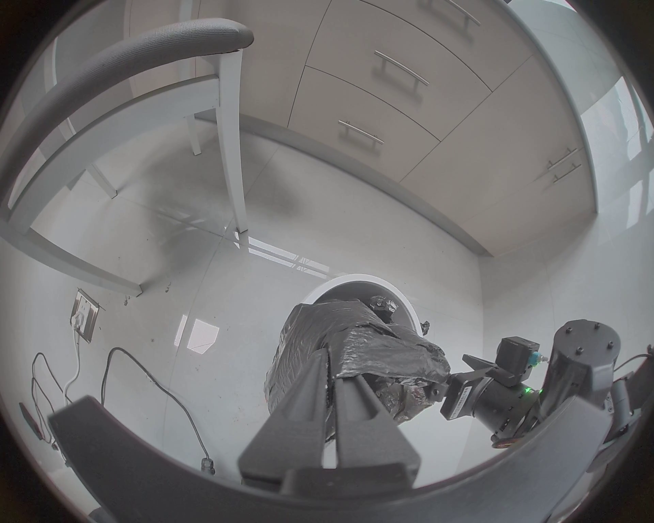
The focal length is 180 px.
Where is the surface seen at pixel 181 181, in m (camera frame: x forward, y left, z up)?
(0.434, 0.467, 0.256)

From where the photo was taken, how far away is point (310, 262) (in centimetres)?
50.8

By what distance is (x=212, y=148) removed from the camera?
20.03 inches

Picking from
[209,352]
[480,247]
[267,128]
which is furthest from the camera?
[480,247]

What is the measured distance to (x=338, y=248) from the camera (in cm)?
55.9

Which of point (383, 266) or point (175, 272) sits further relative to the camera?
point (383, 266)

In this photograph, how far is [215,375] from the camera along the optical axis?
12.90 inches

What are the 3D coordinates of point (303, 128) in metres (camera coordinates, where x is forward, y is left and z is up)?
(0.499, 0.077, 0.447)

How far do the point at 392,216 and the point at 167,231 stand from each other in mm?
798

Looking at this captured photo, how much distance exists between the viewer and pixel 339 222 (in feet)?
1.944

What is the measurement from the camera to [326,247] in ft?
1.779

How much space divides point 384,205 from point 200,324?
2.488 ft

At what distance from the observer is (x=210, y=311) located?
1.224 feet

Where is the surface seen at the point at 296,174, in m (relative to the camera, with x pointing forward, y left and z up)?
(0.595, 0.111, 0.316)

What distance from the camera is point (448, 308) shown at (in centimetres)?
66.7

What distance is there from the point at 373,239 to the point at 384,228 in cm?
8.3

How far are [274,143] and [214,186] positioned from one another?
312 millimetres

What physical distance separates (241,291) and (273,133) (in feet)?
1.982

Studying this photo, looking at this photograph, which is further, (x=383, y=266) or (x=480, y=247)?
(x=480, y=247)

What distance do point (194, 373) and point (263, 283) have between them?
11.24 inches

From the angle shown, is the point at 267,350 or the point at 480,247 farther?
the point at 480,247

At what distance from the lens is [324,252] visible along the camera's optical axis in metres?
0.536

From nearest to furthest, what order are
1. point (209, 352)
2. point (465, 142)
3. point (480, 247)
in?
point (209, 352) < point (465, 142) < point (480, 247)
